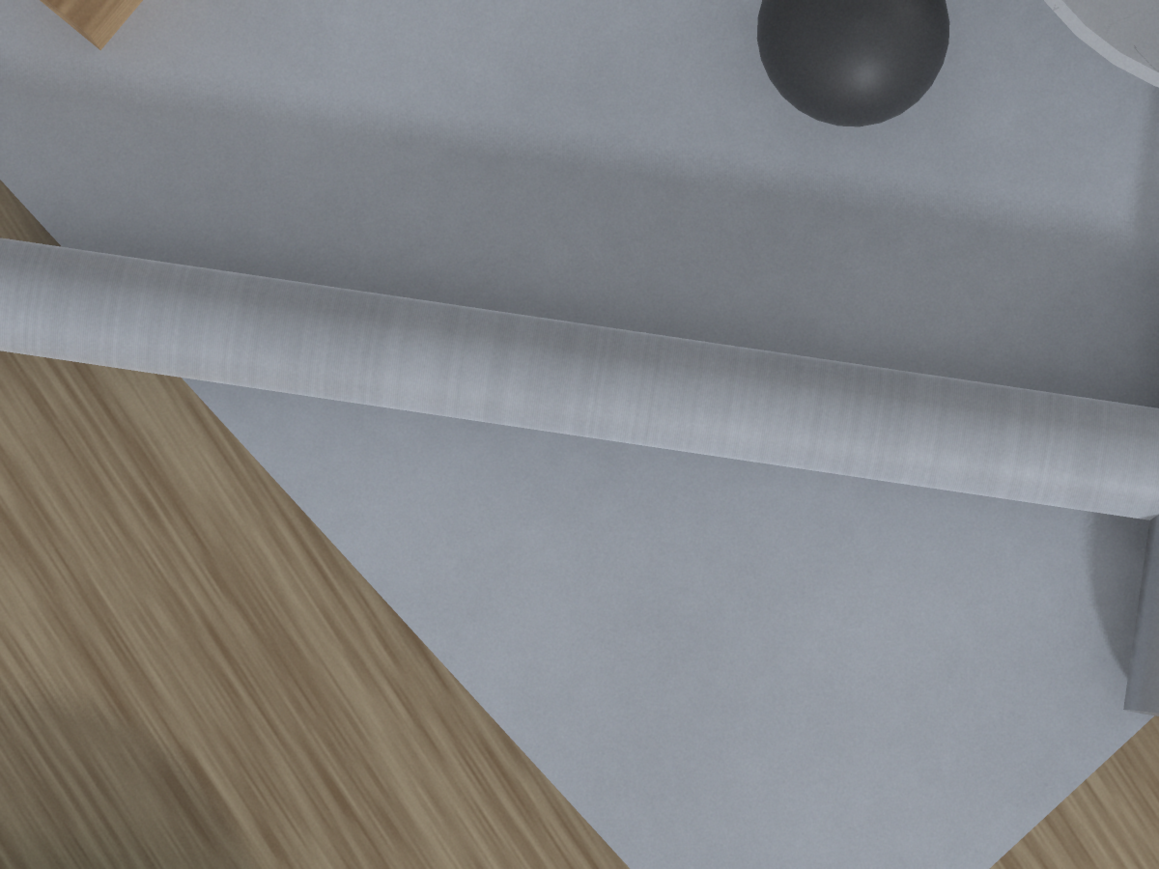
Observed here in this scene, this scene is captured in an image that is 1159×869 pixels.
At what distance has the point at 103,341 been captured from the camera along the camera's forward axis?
1037 mm

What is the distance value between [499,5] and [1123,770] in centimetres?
22.3

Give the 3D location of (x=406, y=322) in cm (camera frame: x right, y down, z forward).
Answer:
(-3.8, -2.5, 103.6)

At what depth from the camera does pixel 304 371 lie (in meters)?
1.036

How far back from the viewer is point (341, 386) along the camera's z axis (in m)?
1.039

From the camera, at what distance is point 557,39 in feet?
3.493

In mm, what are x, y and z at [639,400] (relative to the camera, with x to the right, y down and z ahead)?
(13, -8, 1034)

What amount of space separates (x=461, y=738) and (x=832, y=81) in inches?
6.68

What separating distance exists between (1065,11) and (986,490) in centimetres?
10.7

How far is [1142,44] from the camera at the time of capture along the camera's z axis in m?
1.042

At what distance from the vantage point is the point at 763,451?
3.406 feet

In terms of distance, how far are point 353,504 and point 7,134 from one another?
0.378ft

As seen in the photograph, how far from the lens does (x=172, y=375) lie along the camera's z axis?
1046 mm

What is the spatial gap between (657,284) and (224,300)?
99 millimetres

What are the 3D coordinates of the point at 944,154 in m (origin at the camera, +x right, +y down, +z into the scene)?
(0.083, -0.063, 1.063)

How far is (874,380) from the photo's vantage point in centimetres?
103.7

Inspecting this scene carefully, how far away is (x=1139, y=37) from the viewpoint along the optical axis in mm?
1045

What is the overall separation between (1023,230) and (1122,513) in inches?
2.75
